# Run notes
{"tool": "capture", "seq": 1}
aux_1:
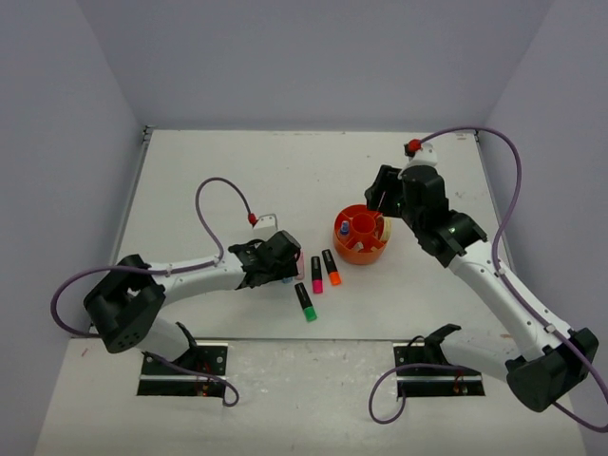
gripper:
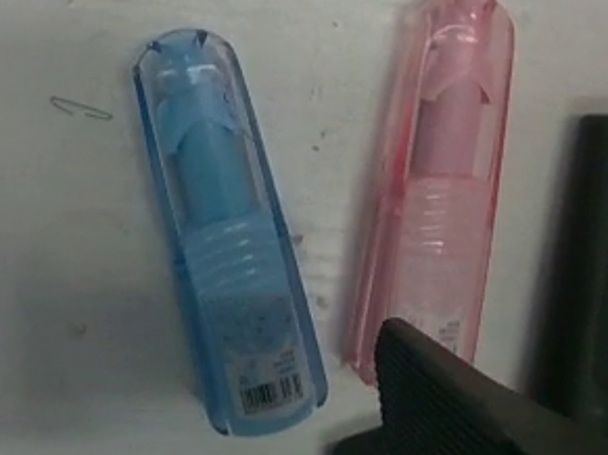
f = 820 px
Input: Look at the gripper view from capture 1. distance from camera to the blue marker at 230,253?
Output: 16 cm
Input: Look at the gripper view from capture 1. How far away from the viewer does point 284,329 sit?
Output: 17 cm
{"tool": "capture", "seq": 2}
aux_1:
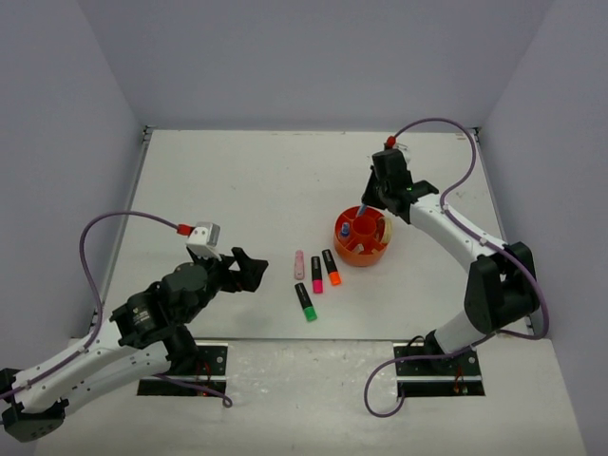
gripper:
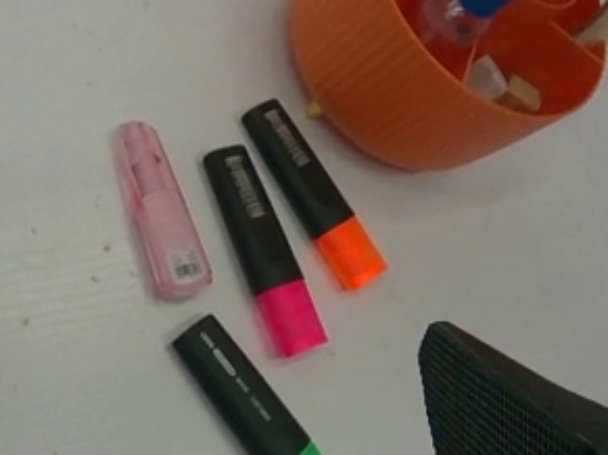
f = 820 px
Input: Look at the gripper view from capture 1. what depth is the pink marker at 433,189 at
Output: 17 cm
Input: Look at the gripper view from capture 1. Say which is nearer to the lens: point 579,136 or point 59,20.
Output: point 59,20
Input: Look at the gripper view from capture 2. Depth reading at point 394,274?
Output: 44 cm
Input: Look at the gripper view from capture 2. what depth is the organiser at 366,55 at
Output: 38 cm
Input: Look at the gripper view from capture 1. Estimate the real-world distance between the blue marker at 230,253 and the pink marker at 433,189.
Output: 4 cm
